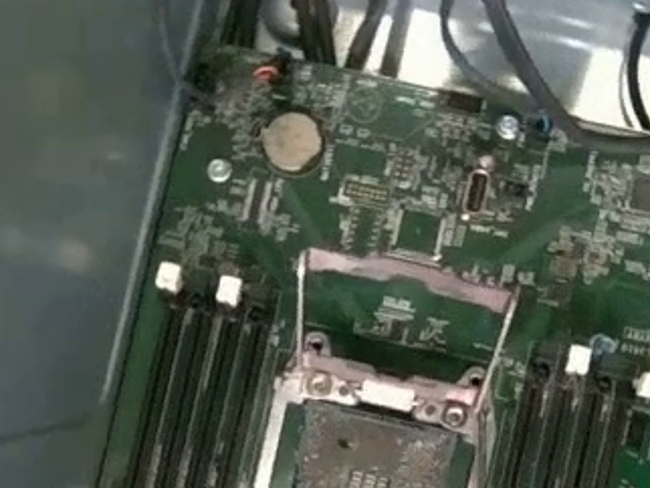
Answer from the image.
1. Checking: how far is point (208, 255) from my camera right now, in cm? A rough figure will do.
The camera is separated from point (208, 255) by 28 cm.
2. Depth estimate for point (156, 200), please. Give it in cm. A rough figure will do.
Seen from the camera, point (156, 200) lies at a depth of 28 cm.
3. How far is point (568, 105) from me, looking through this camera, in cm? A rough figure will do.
Point (568, 105) sits 28 cm from the camera.
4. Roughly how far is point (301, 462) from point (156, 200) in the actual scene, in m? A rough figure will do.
Measured in 3D, the distance from point (301, 462) to point (156, 200) is 0.10 m.
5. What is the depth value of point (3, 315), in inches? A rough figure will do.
The camera is separated from point (3, 315) by 8 in.
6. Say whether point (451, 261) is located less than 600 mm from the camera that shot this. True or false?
True
